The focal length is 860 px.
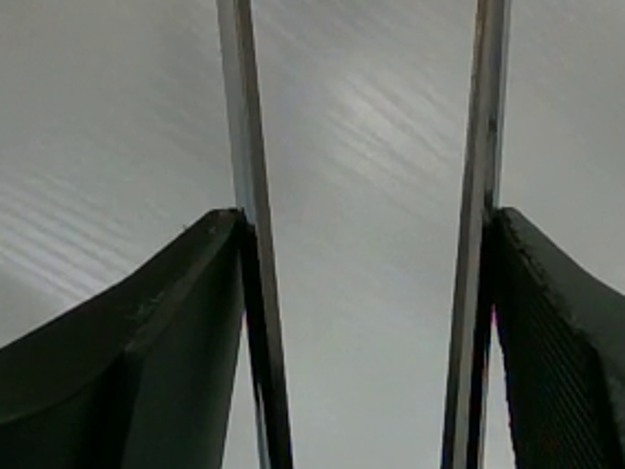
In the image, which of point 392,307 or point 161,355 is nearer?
point 161,355

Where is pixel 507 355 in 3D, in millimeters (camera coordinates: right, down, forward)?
(30, 18, 134)

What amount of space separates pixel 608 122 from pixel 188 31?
0.12 metres

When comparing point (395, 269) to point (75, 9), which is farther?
point (395, 269)

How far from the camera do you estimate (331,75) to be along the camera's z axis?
238mm

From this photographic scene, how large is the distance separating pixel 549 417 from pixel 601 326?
0.052 ft

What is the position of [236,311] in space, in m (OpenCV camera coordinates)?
(-0.012, 0.012, 0.143)

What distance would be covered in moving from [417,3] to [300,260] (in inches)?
3.33

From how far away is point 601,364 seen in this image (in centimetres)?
8.3

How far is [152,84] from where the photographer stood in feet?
0.78

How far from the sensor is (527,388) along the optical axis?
0.12 meters

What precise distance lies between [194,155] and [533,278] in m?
0.15

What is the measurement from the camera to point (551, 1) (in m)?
0.23

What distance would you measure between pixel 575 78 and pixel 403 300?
86 millimetres

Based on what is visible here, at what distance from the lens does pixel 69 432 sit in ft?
0.23

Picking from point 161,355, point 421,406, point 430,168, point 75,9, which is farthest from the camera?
point 421,406

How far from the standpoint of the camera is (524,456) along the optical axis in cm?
12.1

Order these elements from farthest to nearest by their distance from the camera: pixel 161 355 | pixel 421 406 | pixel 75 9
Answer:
pixel 421 406 > pixel 75 9 > pixel 161 355

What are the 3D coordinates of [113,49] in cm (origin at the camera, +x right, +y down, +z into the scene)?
(-5.4, -5.0, 23.2)

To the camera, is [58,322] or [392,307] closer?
[58,322]

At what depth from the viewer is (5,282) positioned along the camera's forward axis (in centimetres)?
26.1

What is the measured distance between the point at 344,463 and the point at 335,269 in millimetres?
73

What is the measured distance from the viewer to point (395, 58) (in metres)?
0.24
